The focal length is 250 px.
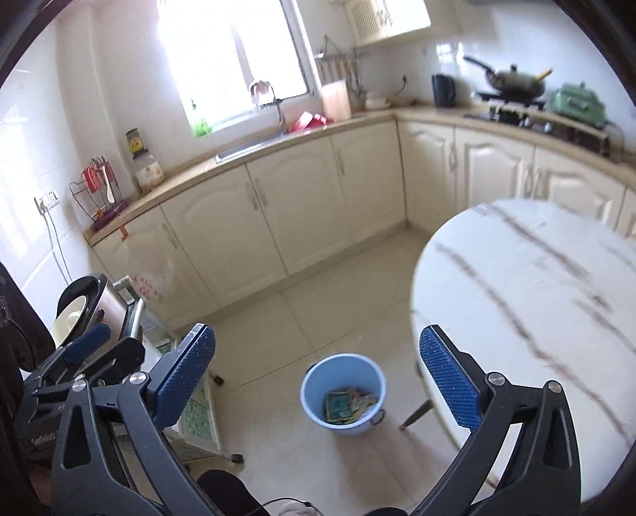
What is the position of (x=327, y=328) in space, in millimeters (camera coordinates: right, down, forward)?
(52, 346, 1129)

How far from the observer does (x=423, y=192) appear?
4.214 feet

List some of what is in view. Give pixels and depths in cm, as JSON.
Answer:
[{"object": "metal rack", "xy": [137, 315], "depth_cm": 61.2}, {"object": "bin", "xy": [343, 393], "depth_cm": 76.4}]

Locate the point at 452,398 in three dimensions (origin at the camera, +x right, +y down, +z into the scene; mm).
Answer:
(53, 56, 72)

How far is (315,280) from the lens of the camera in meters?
1.420

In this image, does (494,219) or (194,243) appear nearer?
(494,219)

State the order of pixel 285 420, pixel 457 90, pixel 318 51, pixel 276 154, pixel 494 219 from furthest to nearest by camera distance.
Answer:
pixel 318 51 → pixel 457 90 → pixel 276 154 → pixel 285 420 → pixel 494 219

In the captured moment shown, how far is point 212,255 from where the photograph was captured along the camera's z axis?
113.7cm

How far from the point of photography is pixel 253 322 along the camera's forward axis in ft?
4.137

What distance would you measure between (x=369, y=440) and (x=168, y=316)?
3.855ft

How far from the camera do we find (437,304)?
0.259 meters

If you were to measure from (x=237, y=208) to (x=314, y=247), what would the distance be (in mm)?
487

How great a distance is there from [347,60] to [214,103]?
1018 mm

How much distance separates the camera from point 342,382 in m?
0.763

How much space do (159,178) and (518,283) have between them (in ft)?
5.251

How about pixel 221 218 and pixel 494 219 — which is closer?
pixel 494 219

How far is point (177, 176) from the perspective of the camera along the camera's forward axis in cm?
115.6

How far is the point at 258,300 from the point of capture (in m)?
1.377
